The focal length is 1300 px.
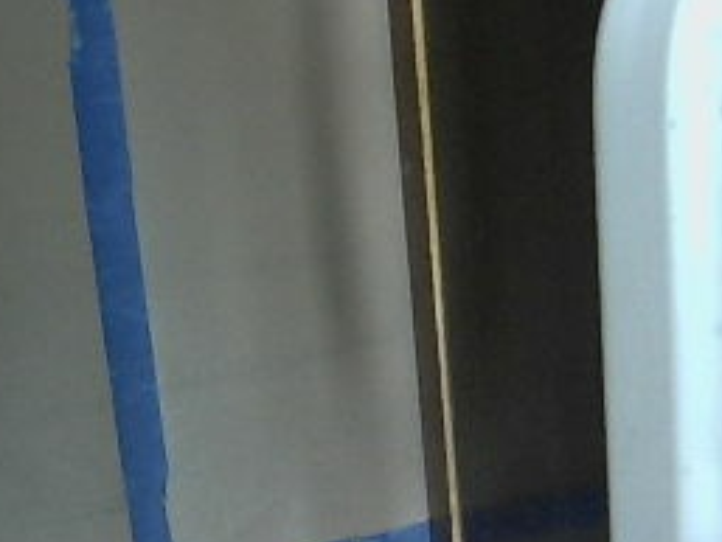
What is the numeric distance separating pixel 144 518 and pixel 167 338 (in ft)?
0.13

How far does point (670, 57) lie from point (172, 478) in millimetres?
182

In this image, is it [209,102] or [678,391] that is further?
[209,102]

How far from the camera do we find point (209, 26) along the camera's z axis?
0.26 m

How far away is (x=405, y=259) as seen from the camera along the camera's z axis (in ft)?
0.96

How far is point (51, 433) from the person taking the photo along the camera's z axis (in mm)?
268

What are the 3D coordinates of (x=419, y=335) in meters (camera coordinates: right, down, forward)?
(0.013, 0.014, 0.295)

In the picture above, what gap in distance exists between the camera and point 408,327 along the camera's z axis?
295 millimetres

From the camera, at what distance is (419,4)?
0.888 feet

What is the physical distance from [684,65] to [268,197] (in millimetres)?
158

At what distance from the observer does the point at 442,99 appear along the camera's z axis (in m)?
0.27

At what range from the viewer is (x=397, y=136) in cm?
28.4

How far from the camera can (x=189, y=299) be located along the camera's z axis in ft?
0.90

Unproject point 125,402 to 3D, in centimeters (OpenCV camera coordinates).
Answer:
(-4.9, 2.8, 27.3)

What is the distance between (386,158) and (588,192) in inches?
2.81

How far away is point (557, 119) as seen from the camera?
0.23 meters

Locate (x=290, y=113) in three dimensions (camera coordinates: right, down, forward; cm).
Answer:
(-1.5, -3.3, 27.4)

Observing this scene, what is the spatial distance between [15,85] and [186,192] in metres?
0.04

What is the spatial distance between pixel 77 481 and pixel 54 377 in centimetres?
2.3
